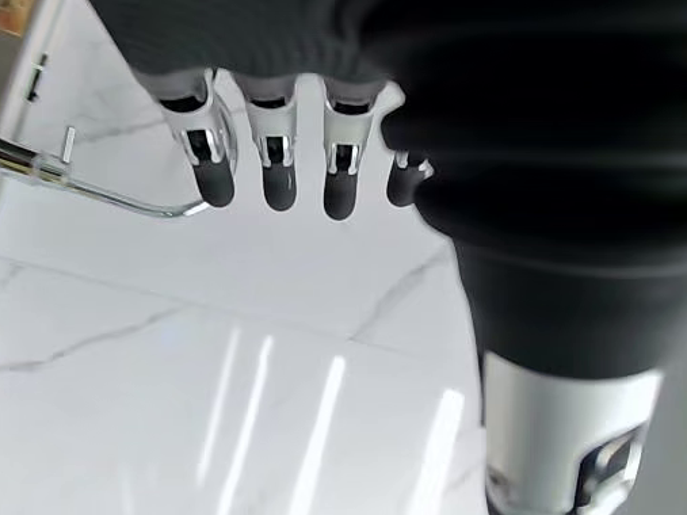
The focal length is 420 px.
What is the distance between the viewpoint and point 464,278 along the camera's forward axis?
6.5 cm

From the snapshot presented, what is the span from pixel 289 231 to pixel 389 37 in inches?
32.42

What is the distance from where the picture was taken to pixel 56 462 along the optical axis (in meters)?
0.675

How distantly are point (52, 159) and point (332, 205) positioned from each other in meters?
0.561

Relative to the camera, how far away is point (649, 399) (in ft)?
0.195

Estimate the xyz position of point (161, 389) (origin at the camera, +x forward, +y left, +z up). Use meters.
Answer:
(0.755, 0.337, -0.243)

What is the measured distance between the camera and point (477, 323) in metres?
0.066

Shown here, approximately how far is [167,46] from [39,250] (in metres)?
0.757

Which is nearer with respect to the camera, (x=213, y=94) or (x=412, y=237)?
(x=213, y=94)

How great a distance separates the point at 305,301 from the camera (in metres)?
0.884

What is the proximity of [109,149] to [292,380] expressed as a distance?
21.35 inches

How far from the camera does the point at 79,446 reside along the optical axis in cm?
69.2

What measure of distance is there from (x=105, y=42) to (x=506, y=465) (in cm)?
88.4

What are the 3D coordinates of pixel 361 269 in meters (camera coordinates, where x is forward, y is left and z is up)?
(0.948, -0.034, -0.027)

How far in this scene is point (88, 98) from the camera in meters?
0.719

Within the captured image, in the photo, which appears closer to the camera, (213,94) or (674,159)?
(674,159)

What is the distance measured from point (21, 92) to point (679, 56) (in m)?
0.820

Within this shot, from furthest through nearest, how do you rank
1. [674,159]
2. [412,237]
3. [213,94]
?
[412,237] → [213,94] → [674,159]

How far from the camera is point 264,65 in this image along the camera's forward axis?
0.253ft

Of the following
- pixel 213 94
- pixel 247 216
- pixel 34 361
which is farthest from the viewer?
pixel 247 216

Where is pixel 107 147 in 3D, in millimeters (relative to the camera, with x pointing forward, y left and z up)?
(728, 401, 185)

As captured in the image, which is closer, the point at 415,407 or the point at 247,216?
the point at 247,216

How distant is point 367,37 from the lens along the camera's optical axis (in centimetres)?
6.0
